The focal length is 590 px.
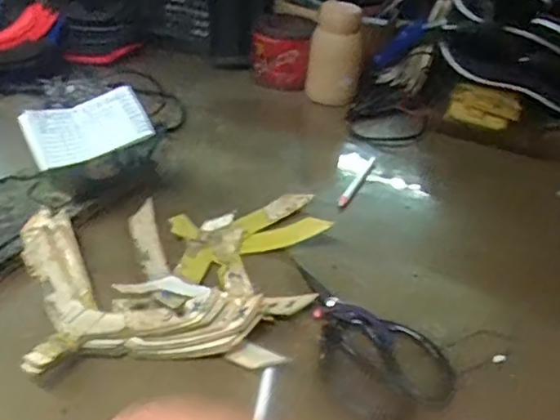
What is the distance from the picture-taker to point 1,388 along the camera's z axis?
432 mm

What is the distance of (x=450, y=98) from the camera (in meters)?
0.896

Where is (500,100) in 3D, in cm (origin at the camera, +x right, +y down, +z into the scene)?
(31.7, -15.8, 84.6)

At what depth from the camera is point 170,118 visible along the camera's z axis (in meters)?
0.806

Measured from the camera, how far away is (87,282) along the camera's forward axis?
52.1cm

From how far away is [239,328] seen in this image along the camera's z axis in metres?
0.470

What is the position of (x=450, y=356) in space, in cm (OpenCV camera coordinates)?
(13.9, 12.0, 48.0)

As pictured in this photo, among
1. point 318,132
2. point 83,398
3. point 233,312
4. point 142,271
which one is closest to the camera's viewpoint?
point 83,398

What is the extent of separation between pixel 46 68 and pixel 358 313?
66.2cm

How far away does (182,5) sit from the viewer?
938mm

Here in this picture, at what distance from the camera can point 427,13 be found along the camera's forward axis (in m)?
1.092

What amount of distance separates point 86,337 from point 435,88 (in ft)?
2.252

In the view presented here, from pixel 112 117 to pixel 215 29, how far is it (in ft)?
1.357

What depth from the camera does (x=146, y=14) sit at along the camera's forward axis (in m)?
0.978

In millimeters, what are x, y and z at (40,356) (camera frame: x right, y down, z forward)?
(-174, 106, 427)

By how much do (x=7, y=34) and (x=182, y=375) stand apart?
66.5cm

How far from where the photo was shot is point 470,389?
1.511ft

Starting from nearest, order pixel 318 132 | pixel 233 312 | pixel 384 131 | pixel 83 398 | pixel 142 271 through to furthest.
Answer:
pixel 83 398
pixel 233 312
pixel 142 271
pixel 384 131
pixel 318 132

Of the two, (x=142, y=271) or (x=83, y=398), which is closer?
(x=83, y=398)

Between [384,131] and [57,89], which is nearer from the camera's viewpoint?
[57,89]

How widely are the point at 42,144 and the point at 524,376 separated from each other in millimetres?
465

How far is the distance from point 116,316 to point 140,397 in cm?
7.4

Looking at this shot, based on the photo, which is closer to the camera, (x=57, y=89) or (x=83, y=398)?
(x=83, y=398)
